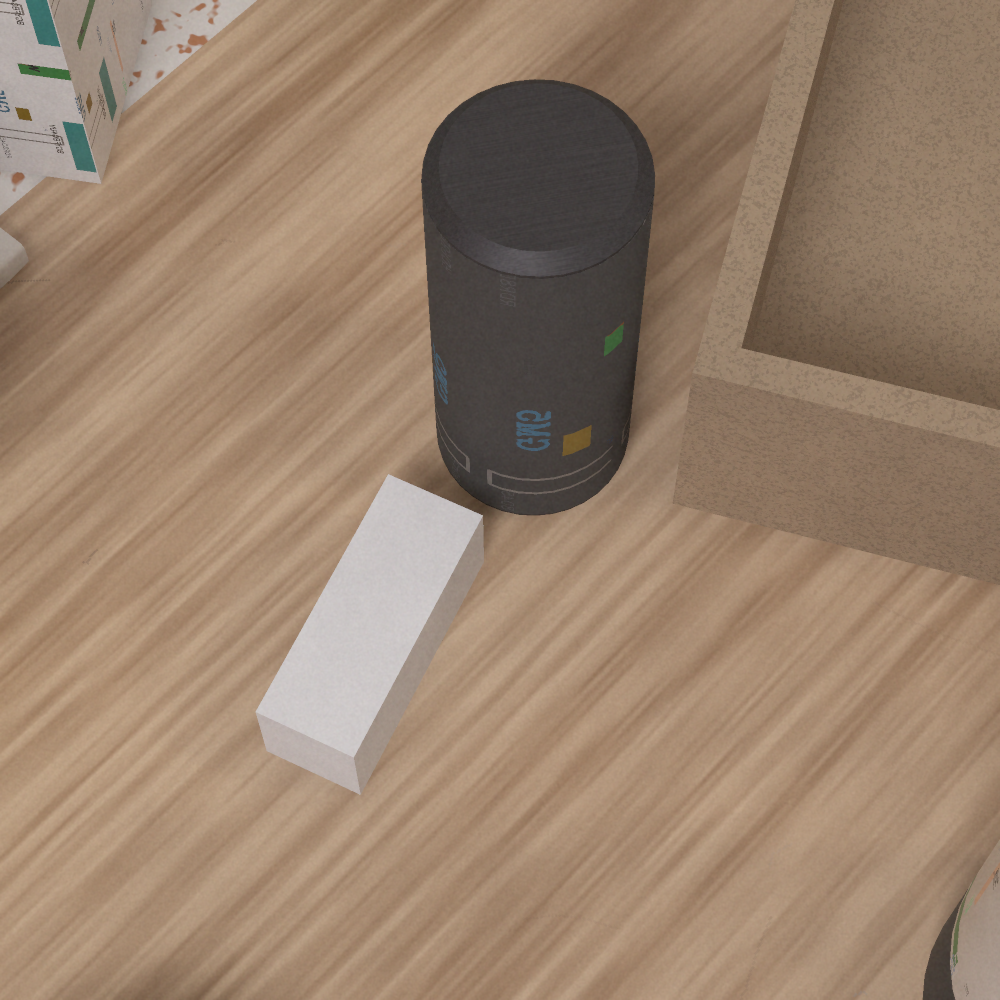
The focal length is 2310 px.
How far away does the can at (535, 290) sit from the point where this was shot (centimeters)? Leave out the unit.
51.7
depth of the block at (372, 634)
(in centimeters) Leave out the unit.
58.4
Measure how far the block at (372, 634) and the spot at pixel (995, 49) are from each other. (in centimeters) Leave out the unit.
27.1
Say how far the can at (535, 290) is from the spot at pixel (407, 136). (in centimeters) Leave out the unit.
18.0
Quick one: how much further out is the spot at pixel (995, 49) than the spot at pixel (587, 135) (centimeters)? Leave out the unit.
16.9
Distance of the spot at pixel (548, 590) from the lens (centimeters)? Leave out the unit.
62.1
what depth is the spot at pixel (267, 494) at
(in centimeters) Leave out the unit.
63.3
How far does the camera sit from the spot at pixel (407, 136) (centimeters)? Leave out the unit.
68.3
